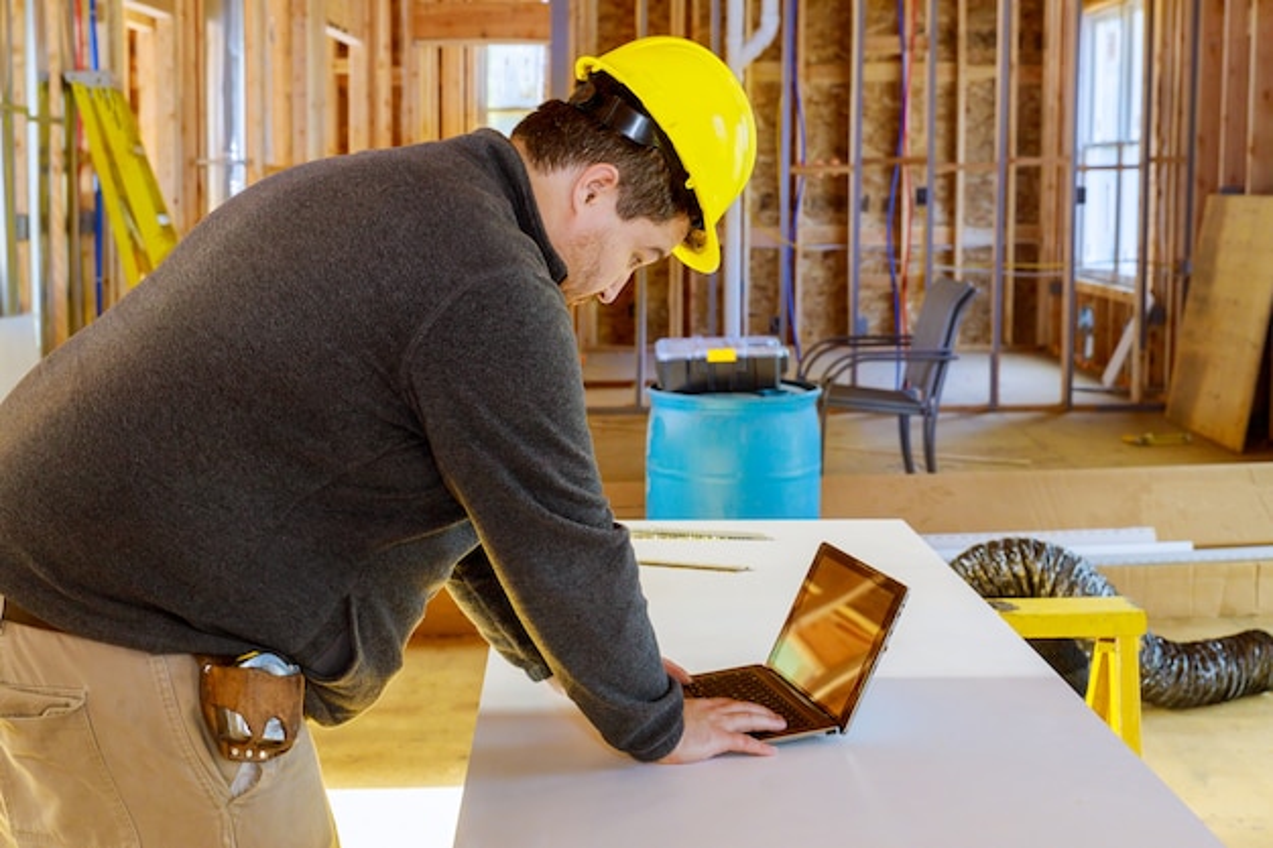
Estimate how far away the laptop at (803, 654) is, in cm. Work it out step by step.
Opposite edges: (860, 560), (757, 737)
Actual span ≈ 24.4 cm
Apparent span = √((860 - 757)² + (737 - 560)²) = 205 px
Focal length ≈ 1540 px
Distance from the camera = focal length × actual span / apparent span = 1540 × 24.4 / 205 = 183.3 cm
